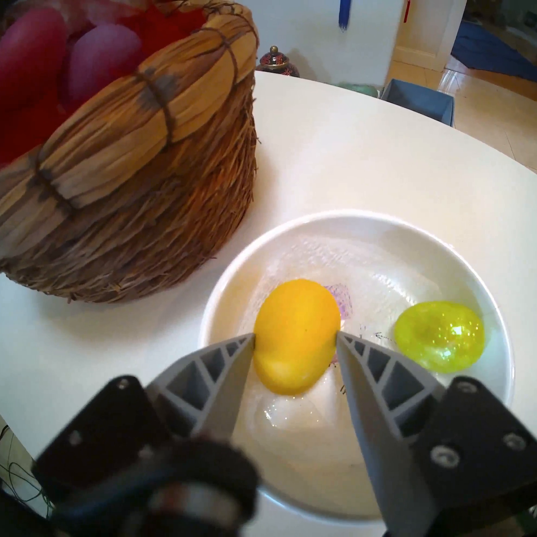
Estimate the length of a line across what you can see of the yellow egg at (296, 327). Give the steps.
Physical size: about 5.6 cm
Edge pixels: (283, 394), (306, 279)
Size in pixels = sqrt((306 - 283)^2 + (394 - 279)^2) = 117 px
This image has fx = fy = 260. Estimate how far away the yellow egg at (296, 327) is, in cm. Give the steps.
Distance = focal length * physical size / size in pixels = 260 * 5.6 / 117 = 12.4 cm
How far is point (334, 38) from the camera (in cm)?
105.9
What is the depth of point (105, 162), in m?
0.075
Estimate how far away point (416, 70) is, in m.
2.000
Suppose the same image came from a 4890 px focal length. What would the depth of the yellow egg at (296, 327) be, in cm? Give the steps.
Distance = focal length * physical size / size in pixels = 4890 * 5.6 / 117 = 234.1 cm
